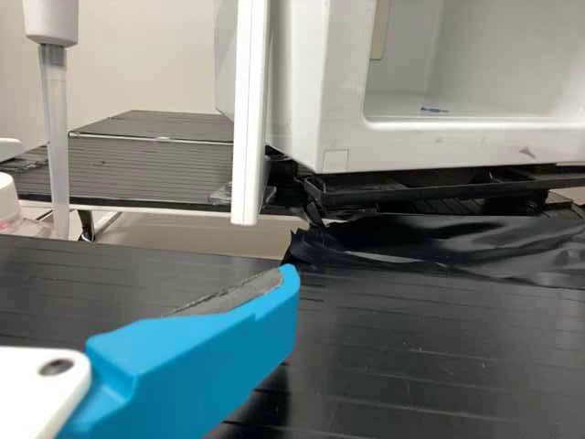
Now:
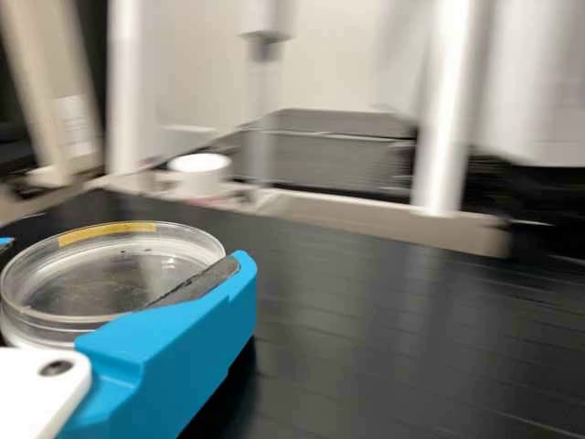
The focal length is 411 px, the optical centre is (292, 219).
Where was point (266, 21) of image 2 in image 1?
[45, 25]
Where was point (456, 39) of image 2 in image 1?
[245, 53]
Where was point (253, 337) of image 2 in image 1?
hidden
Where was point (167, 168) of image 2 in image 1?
out of view
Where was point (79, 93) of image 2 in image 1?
out of view
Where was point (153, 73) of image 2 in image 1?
out of view
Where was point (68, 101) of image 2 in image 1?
out of view
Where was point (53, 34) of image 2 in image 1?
out of view
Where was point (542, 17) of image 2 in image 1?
[317, 35]
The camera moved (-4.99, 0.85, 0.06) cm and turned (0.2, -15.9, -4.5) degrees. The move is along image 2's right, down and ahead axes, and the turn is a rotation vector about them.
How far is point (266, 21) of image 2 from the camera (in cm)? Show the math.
Same point in image 1: (45, 25)
Lens distortion: small
With the camera's turn undone = (45, 25) rotated by (-0.2, 15.9, 4.5) degrees = (195, 35)
Shift in x = 195 − 266 = -71 px
Pixels from centre = 195 − 292 = -97 px
Depth = (focal length × move right − pixels from centre × move ahead) ÷ shift = (411 × (-4.99) − (-97) × 0.06) ÷ (-71) = (-2050.89 − (-5.82)) ÷ (-71) = -2045.07 ÷ (-71) = 28.8 cm
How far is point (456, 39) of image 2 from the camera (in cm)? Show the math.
Same point in image 1: (245, 53)
Lens distortion: small
With the camera's turn undone = (245, 53) rotated by (-0.2, 15.9, 4.5) degrees = (373, 54)
Shift in x = 373 − 456 = -83 px
Pixels from centre = 373 − 292 = 81 px
Depth = (focal length × move right − pixels from centre × move ahead) ÷ shift = (411 × (-4.99) − 81 × 0.06) ÷ (-83) = (-2050.89 − 4.86) ÷ (-83) = -2055.75 ÷ (-83) = 24.8 cm
